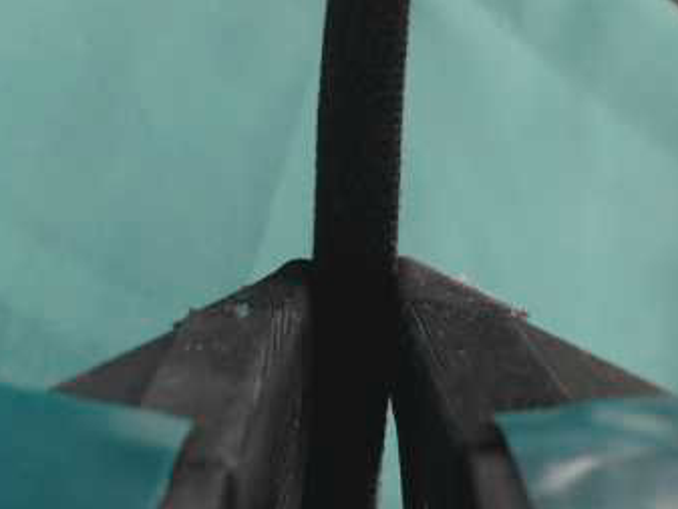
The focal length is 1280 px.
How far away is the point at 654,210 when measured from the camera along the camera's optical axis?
2.004 ft

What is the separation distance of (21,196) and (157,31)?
99 millimetres

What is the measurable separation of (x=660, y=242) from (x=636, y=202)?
0.072ft

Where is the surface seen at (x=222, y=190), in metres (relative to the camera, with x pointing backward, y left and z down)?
(-0.436, 0.040, -0.022)

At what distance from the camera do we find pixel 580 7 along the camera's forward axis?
0.653m

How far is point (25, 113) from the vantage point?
15.64 inches

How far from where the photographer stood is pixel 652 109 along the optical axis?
65.3 centimetres

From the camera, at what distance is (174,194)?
42.1 cm

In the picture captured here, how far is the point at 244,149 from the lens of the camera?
452 millimetres

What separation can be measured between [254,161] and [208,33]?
0.178 ft

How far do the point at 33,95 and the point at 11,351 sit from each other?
0.091 m

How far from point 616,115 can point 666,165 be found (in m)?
0.037

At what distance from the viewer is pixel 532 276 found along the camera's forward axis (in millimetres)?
524

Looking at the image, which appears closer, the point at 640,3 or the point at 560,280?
the point at 560,280

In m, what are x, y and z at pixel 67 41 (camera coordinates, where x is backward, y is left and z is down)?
(-0.422, 0.090, -0.071)

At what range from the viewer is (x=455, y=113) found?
21.38 inches

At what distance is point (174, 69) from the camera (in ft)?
1.472

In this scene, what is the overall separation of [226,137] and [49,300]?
4.17 inches

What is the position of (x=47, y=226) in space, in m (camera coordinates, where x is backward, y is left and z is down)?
(-0.382, 0.087, -0.008)
